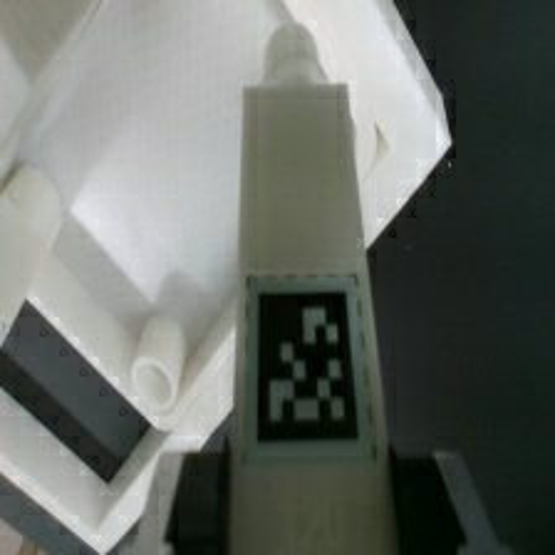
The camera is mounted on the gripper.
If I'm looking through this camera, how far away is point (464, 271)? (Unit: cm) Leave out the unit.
24.9
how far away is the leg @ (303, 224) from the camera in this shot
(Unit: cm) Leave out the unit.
9.8
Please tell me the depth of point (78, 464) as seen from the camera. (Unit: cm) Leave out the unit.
39.5
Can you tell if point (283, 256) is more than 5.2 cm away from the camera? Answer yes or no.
Yes.
